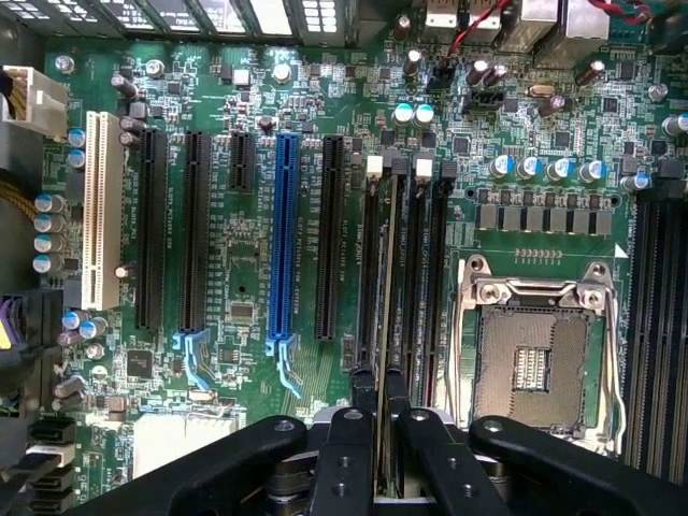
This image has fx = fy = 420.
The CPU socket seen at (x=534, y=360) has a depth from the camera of 19.2cm.
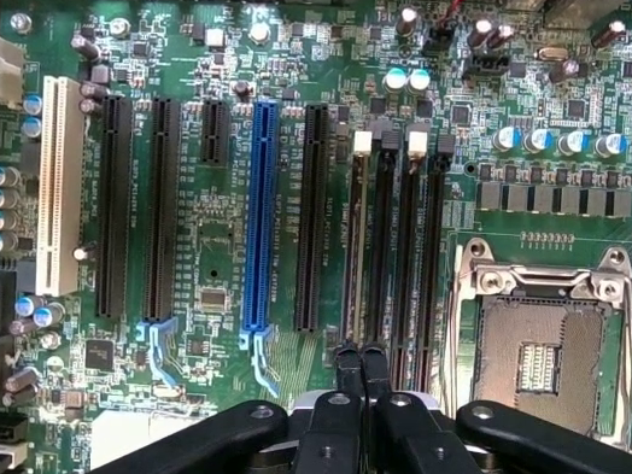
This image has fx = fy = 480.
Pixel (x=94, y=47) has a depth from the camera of 19.1cm.
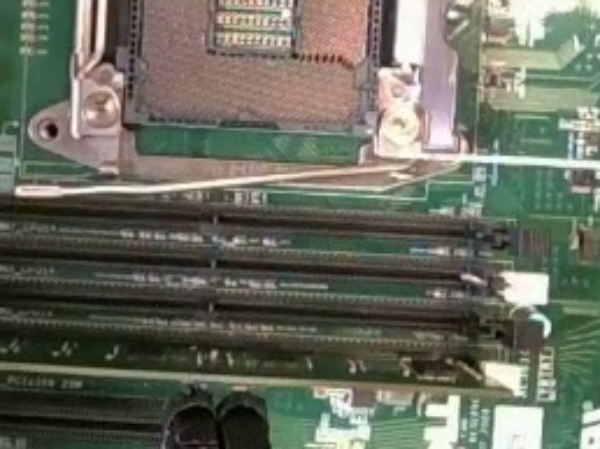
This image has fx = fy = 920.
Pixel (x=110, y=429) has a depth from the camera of 21.2cm.
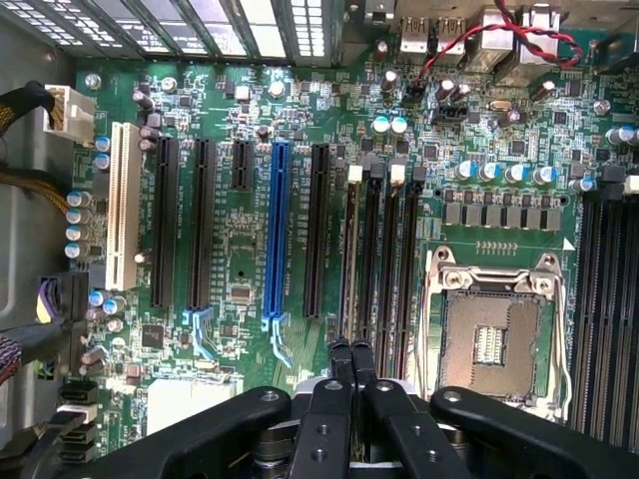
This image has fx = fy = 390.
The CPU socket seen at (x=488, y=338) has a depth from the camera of 20.6cm.
